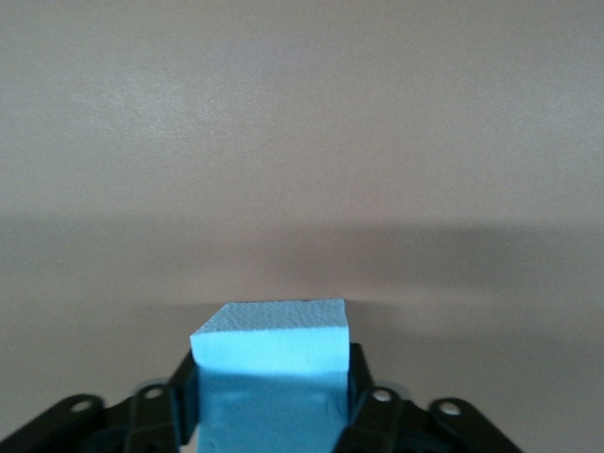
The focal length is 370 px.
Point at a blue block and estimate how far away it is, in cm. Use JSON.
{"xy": [271, 359], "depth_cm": 13.4}
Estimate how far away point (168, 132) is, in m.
0.176
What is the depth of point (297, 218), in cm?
17.8
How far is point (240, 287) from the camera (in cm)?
18.4
